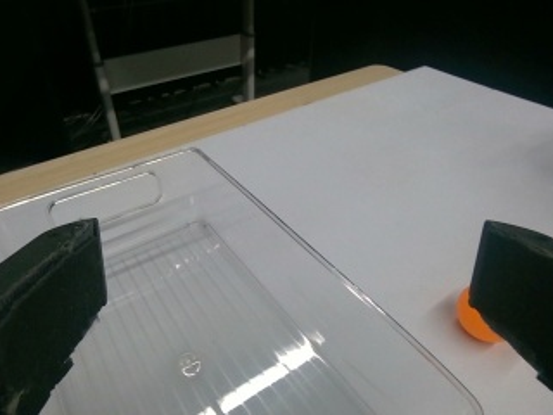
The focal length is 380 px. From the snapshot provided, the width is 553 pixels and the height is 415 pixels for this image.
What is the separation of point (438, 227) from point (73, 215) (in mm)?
351

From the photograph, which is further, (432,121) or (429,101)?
(429,101)

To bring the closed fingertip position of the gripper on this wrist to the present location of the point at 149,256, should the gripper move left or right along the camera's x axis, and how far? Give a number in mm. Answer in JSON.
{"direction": "left", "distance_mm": 112}

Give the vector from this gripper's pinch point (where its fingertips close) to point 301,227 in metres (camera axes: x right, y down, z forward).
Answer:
(0.020, 0.011, 0.242)

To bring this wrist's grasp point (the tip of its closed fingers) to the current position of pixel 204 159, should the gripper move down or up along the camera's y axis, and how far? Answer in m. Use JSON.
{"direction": "up", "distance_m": 0.063}

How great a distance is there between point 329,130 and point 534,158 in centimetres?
24.8

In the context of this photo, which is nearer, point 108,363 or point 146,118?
point 108,363

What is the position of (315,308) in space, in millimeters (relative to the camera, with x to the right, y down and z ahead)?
(29, 76, 286)

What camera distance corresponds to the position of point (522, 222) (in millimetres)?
374

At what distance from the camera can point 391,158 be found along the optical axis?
457mm

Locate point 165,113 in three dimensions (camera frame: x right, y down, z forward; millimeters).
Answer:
(-630, -532, 2082)

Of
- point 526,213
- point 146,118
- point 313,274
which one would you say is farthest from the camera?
point 146,118

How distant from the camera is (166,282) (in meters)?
0.30

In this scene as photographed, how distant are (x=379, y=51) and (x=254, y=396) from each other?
3.620 ft

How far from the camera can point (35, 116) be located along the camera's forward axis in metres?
1.26

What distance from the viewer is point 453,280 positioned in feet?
1.03

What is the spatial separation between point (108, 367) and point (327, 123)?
1.304ft

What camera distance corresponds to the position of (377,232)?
1.164 ft

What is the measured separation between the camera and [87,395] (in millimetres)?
225

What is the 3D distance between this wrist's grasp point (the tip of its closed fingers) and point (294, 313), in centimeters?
18.2

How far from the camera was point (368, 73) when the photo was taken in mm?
731

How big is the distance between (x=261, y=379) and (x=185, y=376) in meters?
0.05

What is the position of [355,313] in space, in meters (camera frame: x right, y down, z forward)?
(0.058, 0.079, 0.284)

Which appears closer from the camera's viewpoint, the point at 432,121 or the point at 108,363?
the point at 108,363

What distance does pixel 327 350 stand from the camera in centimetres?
26.0

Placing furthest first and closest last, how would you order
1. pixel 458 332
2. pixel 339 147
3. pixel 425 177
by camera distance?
pixel 339 147, pixel 425 177, pixel 458 332

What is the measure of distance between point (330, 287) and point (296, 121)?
285mm
